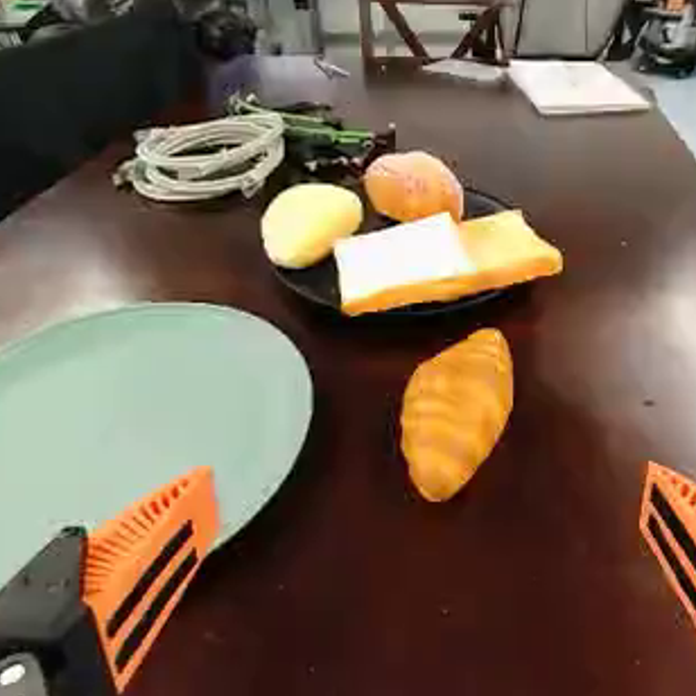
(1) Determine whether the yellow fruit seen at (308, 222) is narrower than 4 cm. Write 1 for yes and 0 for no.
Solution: 0
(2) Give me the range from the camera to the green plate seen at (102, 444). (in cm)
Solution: approximately 34.4 cm
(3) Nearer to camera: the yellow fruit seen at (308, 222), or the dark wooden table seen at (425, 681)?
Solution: the dark wooden table
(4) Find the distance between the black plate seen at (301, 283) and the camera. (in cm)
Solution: approximately 47.4 cm
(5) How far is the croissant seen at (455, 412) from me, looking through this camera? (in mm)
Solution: approximately 317 mm
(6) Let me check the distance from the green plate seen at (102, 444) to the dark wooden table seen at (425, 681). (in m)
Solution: approximately 0.247 m
